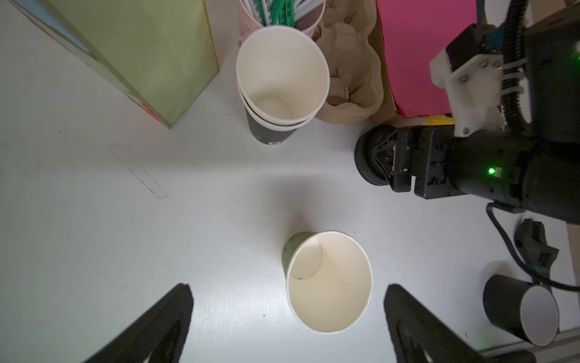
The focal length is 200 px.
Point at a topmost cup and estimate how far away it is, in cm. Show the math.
Location: (281, 63)
Edges: (241, 91), (324, 57)
Size in the image = sqrt((324 - 241)**2 + (91 - 57)**2) = 90 px
Physical size ~ 8.5 cm
Depth = focal length * physical size / size in the image = 200 * 8.5 / 90 = 18.9 cm
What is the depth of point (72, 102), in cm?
26.0
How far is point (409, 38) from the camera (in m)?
0.314
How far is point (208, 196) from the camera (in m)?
0.282
